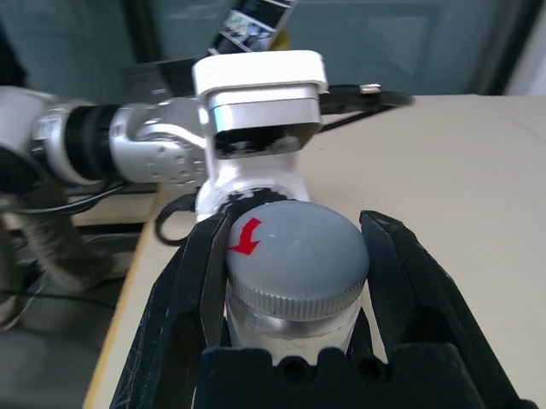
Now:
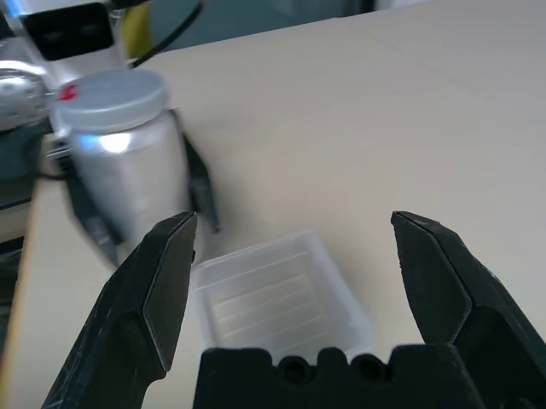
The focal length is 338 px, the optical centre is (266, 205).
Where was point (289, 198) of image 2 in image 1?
hidden
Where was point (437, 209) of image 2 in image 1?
out of view
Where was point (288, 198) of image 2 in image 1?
hidden
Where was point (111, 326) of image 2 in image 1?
on the gripper
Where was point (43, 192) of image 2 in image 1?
[147, 228]
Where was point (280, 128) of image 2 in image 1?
[403, 216]
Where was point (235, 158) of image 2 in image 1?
hidden
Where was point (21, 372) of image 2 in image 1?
out of view
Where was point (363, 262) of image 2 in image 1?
out of view
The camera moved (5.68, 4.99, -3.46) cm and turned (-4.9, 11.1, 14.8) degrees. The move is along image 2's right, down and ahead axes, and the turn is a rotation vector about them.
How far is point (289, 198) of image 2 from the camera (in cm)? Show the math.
Match in image 1: hidden, so can't triangulate
Estimated depth ≈ 34.3 cm
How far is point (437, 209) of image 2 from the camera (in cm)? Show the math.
Match in image 1: out of view, so can't triangulate
Estimated depth ≈ 31.7 cm
